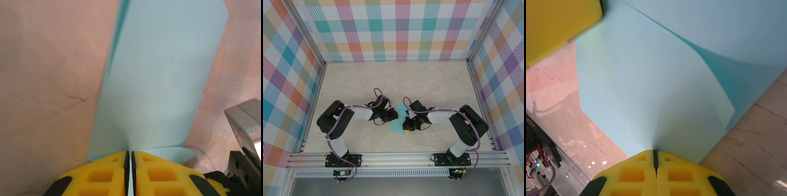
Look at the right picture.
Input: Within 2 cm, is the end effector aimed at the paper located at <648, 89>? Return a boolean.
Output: False
